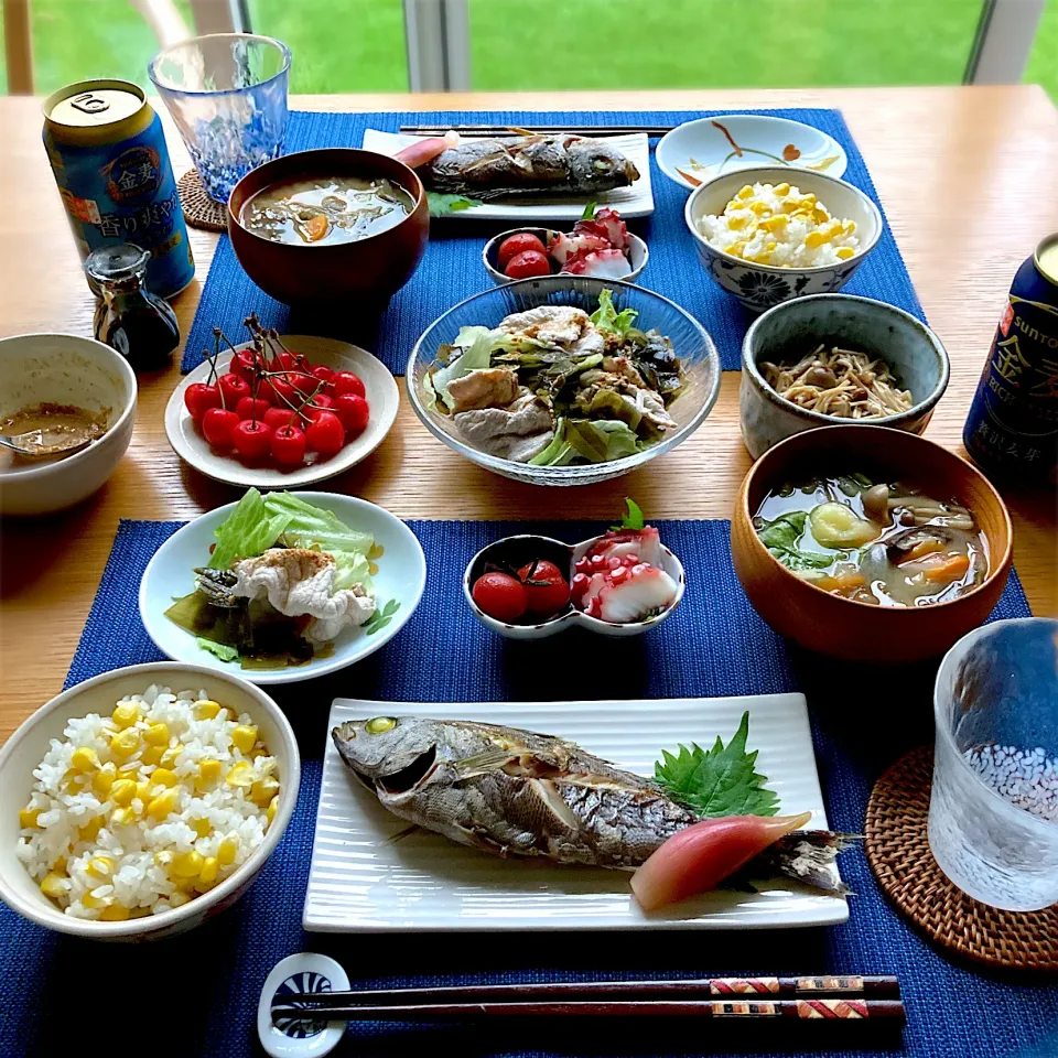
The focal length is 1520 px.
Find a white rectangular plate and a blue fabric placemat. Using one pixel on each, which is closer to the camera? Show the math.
White rectangular plate: at (547, 888), depth ~ 62.1 cm
Blue fabric placemat: at (468, 241), depth ~ 96.9 cm
Depths: 62.1 < 96.9
Closer: white rectangular plate
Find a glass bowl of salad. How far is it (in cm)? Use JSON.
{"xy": [564, 379], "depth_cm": 78.9}
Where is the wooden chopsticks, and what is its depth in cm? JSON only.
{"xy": [616, 1002], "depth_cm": 59.2}
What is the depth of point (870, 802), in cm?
65.5
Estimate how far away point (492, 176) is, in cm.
97.7
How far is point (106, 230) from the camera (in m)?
0.867
